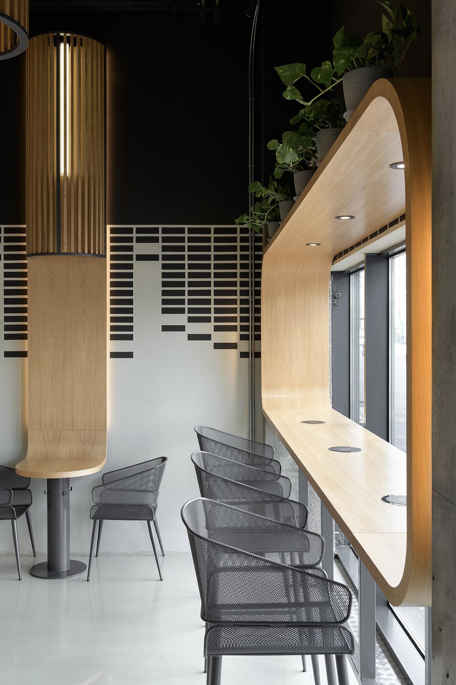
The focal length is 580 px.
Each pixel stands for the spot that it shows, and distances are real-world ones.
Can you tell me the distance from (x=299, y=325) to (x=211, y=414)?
100 cm

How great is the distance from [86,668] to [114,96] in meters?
3.93

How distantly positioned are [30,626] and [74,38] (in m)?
3.98

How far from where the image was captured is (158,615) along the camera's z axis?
11.4 feet

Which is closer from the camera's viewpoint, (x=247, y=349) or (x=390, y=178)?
(x=390, y=178)

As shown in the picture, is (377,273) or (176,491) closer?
(377,273)

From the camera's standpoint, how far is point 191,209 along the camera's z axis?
461 centimetres

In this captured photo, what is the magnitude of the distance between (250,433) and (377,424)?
3.90ft

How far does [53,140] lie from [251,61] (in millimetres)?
1608

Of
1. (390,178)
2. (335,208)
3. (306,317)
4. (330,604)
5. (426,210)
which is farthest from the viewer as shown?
(306,317)

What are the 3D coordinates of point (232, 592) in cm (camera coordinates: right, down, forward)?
(1, 79, 183)

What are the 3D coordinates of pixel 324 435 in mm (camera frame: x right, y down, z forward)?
(553, 533, 3328)

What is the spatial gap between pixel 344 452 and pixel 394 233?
1153mm

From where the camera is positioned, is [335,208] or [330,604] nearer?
[330,604]

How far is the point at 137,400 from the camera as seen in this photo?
15.1 feet

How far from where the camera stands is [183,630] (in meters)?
3.28

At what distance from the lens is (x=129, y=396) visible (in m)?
4.61

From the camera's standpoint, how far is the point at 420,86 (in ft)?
4.10

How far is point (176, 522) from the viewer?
180 inches

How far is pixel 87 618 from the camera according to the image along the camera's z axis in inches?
135

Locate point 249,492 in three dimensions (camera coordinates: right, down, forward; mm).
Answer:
(98, 686, 2656)

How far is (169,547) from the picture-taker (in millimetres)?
4574

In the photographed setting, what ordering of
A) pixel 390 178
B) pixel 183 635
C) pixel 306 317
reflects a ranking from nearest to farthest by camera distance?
pixel 390 178 → pixel 183 635 → pixel 306 317
